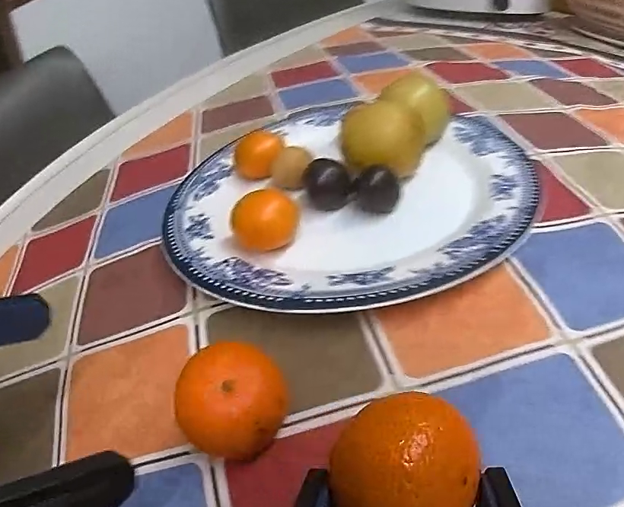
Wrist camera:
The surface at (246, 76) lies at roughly 0.520 m from the camera.
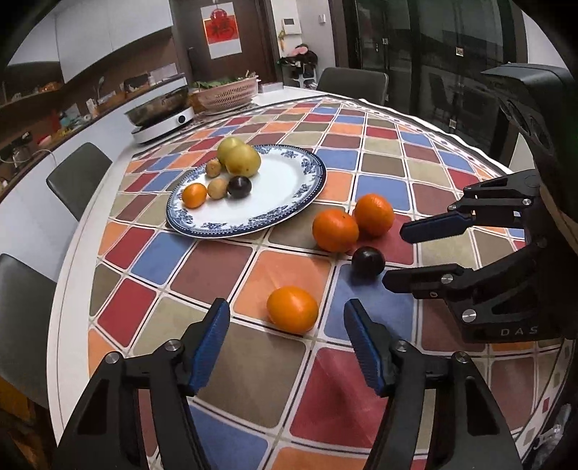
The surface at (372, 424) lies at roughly 0.100 m from the camera.
